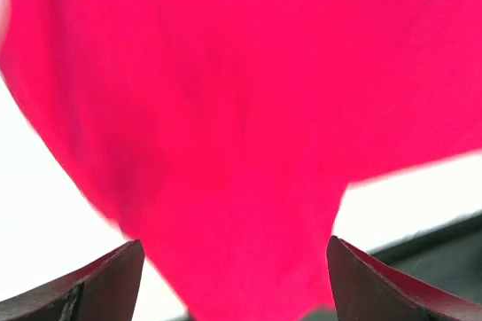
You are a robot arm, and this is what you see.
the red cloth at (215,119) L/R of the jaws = left
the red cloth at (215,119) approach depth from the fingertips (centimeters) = 15
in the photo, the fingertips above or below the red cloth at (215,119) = below
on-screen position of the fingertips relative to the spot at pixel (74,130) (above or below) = below
